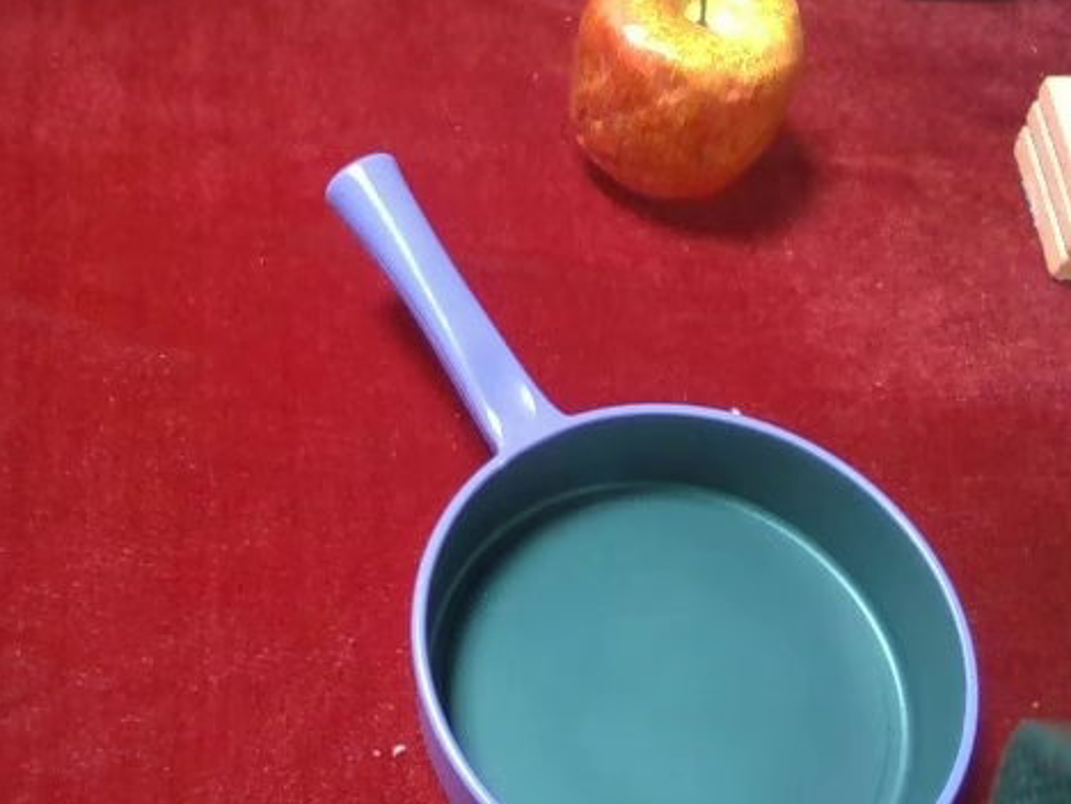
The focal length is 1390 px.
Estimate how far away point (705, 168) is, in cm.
46.1
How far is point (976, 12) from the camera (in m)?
0.551
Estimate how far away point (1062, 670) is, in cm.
40.3
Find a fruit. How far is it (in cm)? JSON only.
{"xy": [687, 49], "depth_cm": 43.4}
